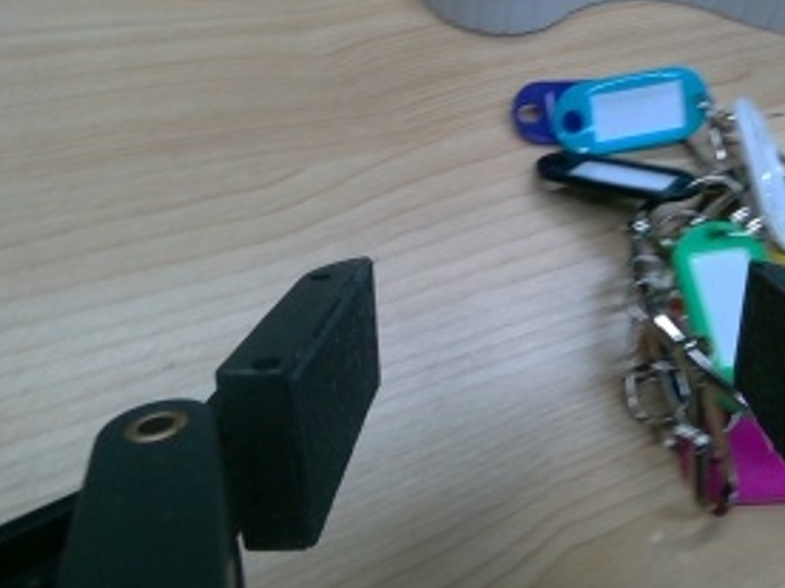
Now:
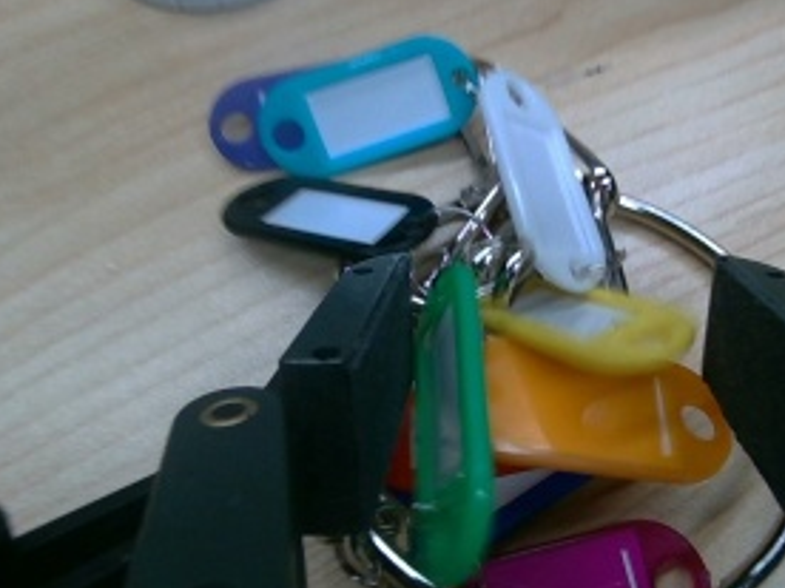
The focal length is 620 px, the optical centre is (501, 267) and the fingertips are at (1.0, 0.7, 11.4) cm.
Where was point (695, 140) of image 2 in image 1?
out of view
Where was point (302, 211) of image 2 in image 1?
[595, 171]
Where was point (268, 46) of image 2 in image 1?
[539, 64]
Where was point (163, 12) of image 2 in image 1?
[460, 30]
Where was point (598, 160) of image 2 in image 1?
out of view
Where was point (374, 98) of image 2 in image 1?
[635, 104]
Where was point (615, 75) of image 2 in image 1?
out of view
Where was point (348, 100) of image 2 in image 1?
[619, 103]
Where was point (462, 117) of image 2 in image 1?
[692, 128]
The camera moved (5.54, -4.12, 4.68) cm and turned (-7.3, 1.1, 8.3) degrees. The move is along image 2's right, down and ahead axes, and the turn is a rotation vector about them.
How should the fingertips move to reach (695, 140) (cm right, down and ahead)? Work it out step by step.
Match in image 1: out of view, so can't triangulate
Estimated depth ≈ 14.5 cm
Right of the camera = (x − centre x) × depth ÷ focal length = (695 − 501) × 14.5 ÷ 620 = 4.5 cm
Down from the camera = (y − centre y) × depth ÷ focal length = (140 − 267) × 14.5 ÷ 620 = -3.0 cm
From the fingertips = (right, down, depth) − fingertips = (4.5, -3.0, 14.5) − (1.0, 0.7, 11.4) = (3.5, -3.7, 3.1) cm
Between the fingers? no
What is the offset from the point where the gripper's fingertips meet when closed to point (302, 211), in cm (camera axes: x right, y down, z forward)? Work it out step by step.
Match in image 1: (595, 171)
Lens distortion: small
With the camera's turn undone = (595, 171) rotated by (7.3, -1.1, -8.3) degrees = (564, 76)
Parallax in x = 564 − 302 = 262 px
Pixels from centre = 564 − 501 = 63 px
Depth = (focal length × move right − pixels from centre × move ahead) ÷ parallax = (620 × 5.54 − 63 × 4.68) ÷ 262 = (3434.8 − 294.84) ÷ 262 = 3139.96 ÷ 262 = 12.0 cm
Right of the camera = (x − centre x) × depth ÷ focal length = (302 − 501) × 12.0 ÷ 620 = -3.9 cm
Down from the camera = (y − centre y) × depth ÷ focal length = (211 − 267) × 12.0 ÷ 620 = -1.1 cm
From the fingertips = (right, down, depth) − fingertips = (-3.9, -1.1, 12.0) − (1.0, 0.7, 11.4) = (-4.9, -1.8, 0.6) cm
Between the fingers? maybe
